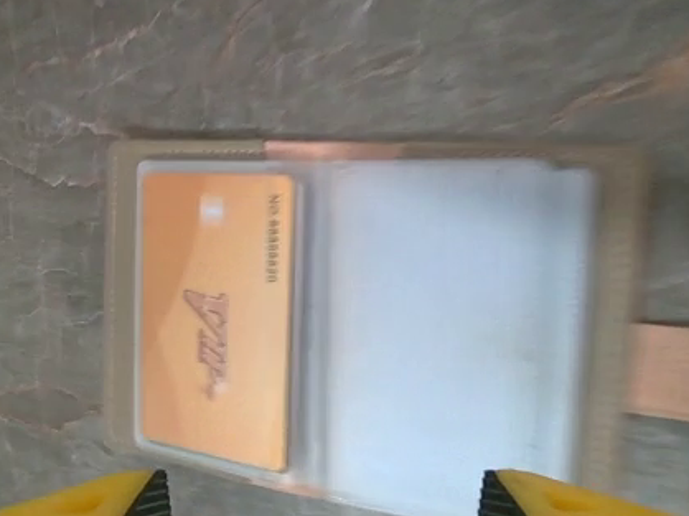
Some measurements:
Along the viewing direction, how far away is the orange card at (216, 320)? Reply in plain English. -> The distance from the camera to the orange card at (216, 320) is 192 millimeters.
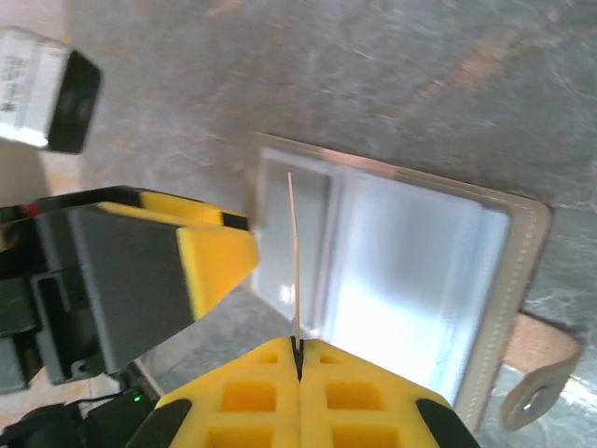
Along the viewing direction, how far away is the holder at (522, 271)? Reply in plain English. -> The distance from the camera to the holder at (522, 271) is 128 millimeters.
